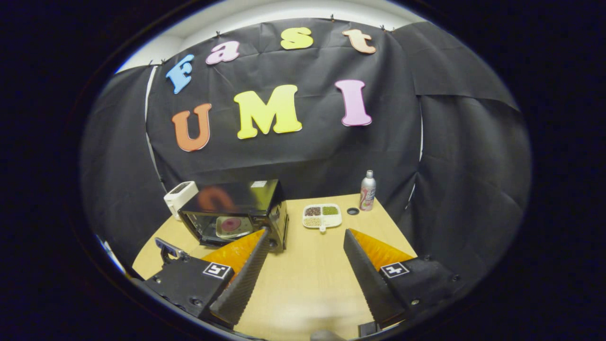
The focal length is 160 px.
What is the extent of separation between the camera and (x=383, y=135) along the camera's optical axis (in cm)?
75.0

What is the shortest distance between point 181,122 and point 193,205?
0.753 metres

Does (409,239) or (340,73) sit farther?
(409,239)

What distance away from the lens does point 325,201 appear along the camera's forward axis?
755 millimetres

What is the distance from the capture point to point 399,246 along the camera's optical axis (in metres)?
0.384

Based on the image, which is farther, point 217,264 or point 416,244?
point 416,244

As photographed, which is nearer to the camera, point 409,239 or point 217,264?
point 217,264

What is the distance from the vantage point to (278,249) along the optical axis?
1.427 feet

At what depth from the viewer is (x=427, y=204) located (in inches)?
26.69

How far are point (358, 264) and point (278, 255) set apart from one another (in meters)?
0.437

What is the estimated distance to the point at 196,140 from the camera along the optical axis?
0.769 meters

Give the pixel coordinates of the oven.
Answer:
[236, 213]

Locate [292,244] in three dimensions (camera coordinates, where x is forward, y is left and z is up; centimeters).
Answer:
(48.5, 4.3, -28.7)

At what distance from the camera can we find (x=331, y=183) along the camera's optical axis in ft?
2.831

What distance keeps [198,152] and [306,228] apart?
83.3cm

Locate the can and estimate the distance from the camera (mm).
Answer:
(366, 190), 595 mm

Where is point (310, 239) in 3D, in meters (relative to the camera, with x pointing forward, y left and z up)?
(0.503, -0.022, -0.270)

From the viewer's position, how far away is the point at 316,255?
1.384ft

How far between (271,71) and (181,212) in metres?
0.888
